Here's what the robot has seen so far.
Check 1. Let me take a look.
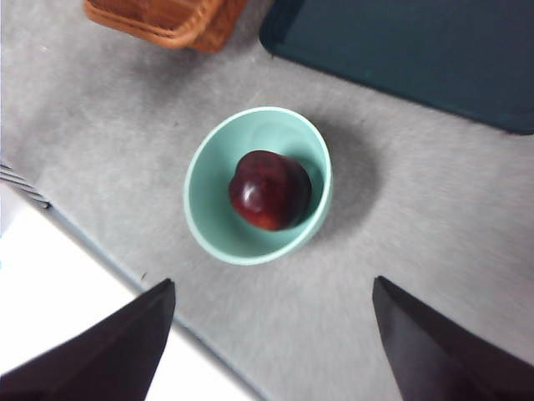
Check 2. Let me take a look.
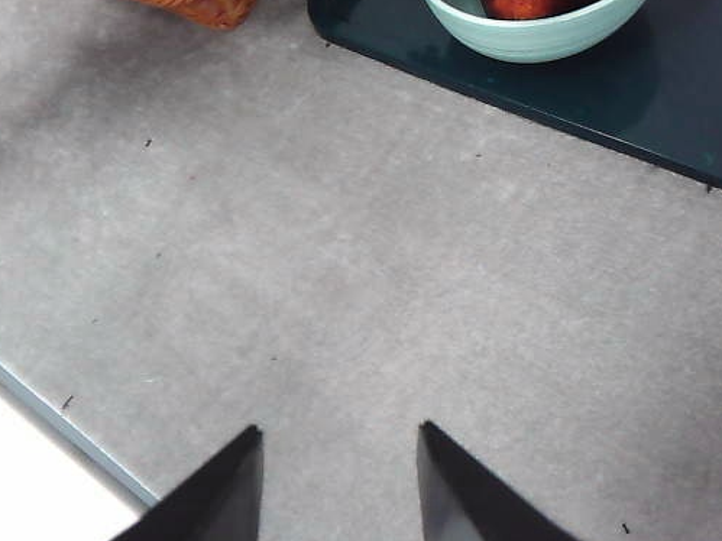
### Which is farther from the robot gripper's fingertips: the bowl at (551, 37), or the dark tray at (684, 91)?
the dark tray

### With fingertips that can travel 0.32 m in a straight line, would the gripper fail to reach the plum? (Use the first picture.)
no

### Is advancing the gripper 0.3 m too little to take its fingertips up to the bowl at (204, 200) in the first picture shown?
no

